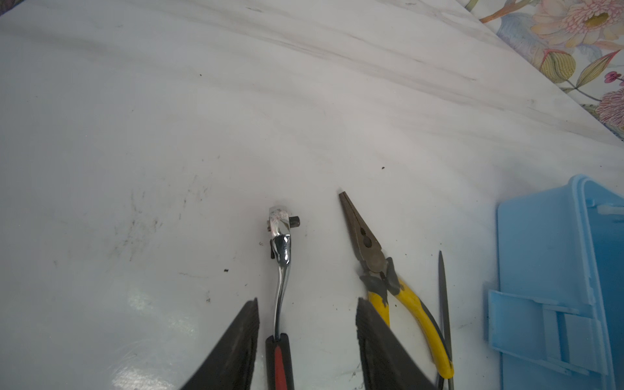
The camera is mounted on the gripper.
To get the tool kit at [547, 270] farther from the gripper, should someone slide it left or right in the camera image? right
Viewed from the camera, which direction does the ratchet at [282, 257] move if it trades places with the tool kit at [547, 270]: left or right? right
